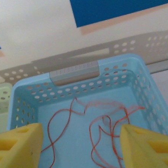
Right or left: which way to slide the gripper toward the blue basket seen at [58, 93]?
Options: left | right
left
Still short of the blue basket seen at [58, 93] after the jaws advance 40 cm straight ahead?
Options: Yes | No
No
